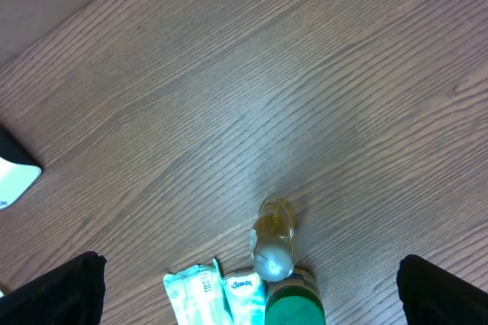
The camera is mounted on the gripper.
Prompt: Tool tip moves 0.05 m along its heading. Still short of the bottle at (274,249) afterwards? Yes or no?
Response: Yes

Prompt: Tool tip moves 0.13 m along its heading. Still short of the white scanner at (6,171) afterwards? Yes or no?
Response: Yes

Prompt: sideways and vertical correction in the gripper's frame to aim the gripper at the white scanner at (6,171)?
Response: 32 cm to the left and 10 cm down

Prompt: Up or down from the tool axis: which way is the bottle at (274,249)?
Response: Down

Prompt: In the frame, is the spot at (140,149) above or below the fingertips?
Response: Above

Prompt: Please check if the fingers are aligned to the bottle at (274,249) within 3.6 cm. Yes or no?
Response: No

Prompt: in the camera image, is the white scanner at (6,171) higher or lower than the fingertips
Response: Higher

